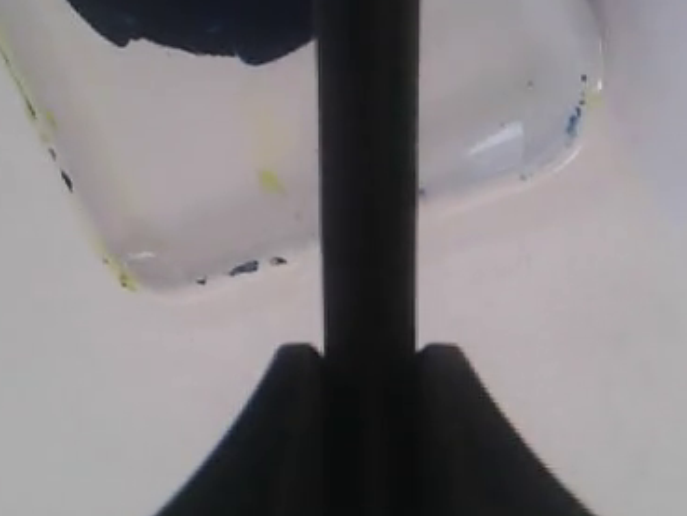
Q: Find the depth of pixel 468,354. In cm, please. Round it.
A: About 27 cm.
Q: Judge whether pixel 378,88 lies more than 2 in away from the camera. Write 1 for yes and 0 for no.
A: 1
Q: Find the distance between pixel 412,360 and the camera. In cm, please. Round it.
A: Somewhere near 11 cm.
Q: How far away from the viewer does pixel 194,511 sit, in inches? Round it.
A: Approximately 3 in.
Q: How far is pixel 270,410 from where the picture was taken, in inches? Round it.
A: Looks like 4 in.
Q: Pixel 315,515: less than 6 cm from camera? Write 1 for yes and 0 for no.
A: 0
